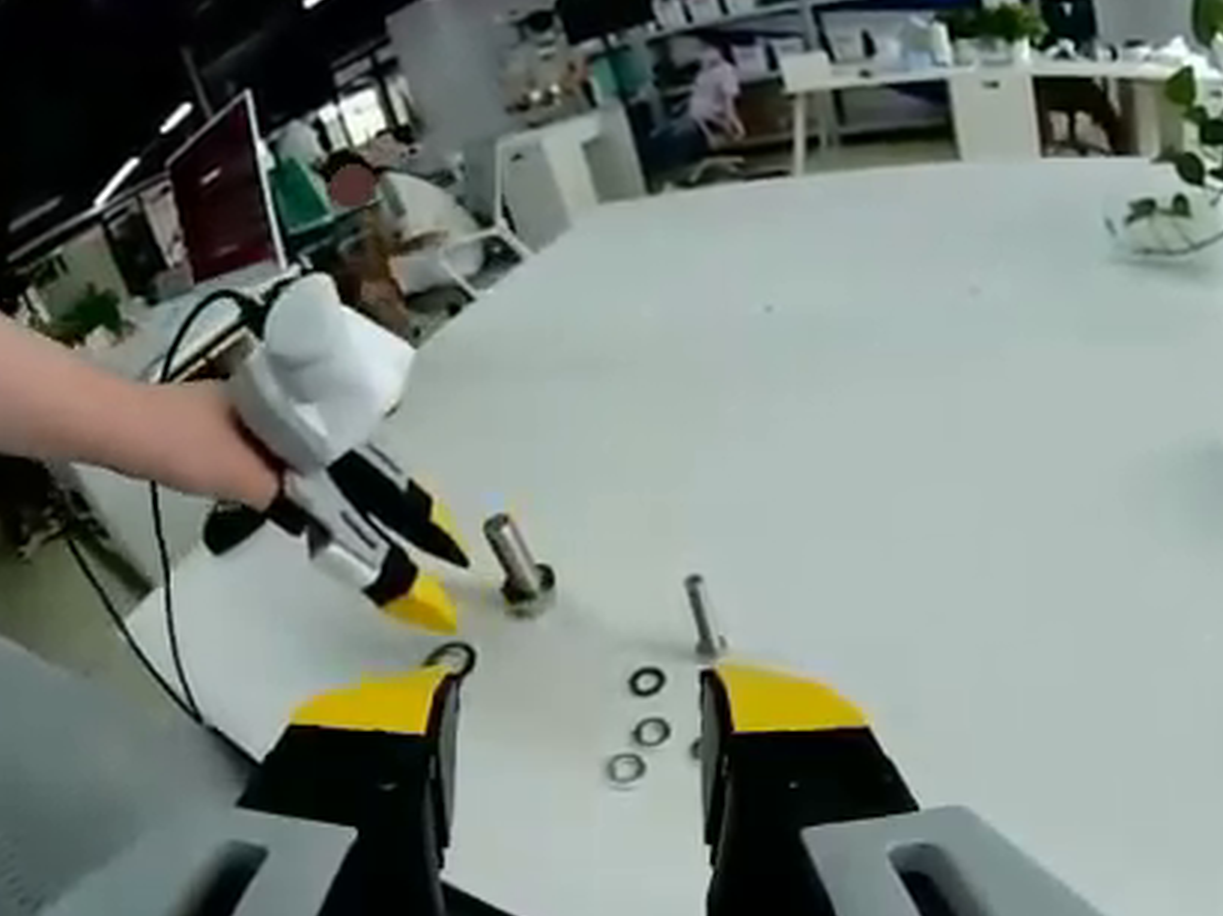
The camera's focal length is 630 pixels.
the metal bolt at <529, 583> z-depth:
0.371m
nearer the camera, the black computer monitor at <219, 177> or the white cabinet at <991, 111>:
the black computer monitor
